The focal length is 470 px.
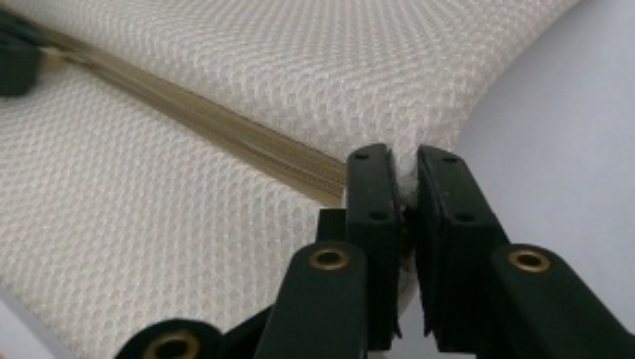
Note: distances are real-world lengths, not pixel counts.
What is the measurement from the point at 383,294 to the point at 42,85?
0.17m

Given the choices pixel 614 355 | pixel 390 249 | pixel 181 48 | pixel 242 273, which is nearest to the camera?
pixel 614 355

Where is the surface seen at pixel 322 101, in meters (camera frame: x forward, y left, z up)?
(0.133, -0.002, 0.022)

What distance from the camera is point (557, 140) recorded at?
16.7 centimetres

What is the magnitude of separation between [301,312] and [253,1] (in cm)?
16.8

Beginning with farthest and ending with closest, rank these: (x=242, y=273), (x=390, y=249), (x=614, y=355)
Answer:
(x=242, y=273)
(x=390, y=249)
(x=614, y=355)

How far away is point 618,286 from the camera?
136 millimetres

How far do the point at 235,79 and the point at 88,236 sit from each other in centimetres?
6.5

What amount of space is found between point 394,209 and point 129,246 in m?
0.09

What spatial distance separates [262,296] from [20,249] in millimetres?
83

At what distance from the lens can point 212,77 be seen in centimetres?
15.9

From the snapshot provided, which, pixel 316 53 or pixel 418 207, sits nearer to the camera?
pixel 418 207

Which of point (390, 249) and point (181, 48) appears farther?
point (181, 48)

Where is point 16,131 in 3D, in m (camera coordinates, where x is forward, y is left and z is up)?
(0.180, 0.108, 0.017)

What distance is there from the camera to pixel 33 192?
6.55 inches

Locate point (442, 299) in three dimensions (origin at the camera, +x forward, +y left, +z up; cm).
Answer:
(7.7, -2.1, -2.0)

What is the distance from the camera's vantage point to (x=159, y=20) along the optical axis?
18.1 cm

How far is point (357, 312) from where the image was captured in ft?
0.20

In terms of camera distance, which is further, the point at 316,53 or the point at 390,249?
the point at 316,53

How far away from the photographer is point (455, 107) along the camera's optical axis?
0.12 m

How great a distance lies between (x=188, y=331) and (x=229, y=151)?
0.329 feet

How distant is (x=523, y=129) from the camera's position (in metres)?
0.17

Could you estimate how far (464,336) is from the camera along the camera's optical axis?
78mm
